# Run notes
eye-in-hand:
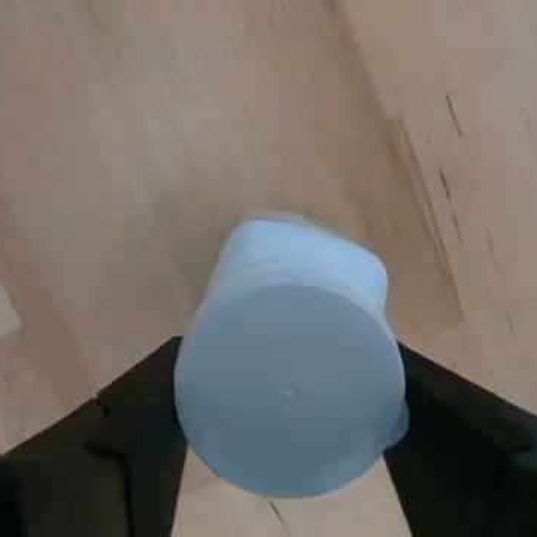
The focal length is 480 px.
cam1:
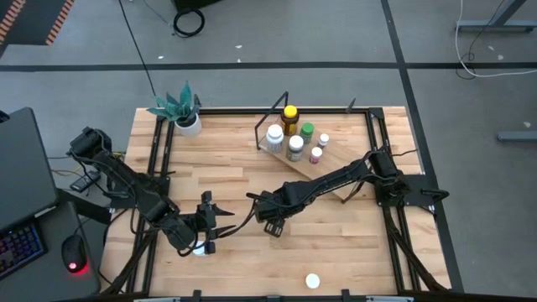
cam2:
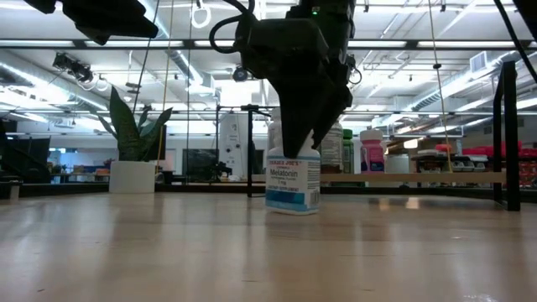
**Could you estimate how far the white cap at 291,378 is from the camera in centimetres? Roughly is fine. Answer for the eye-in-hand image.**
8 cm.

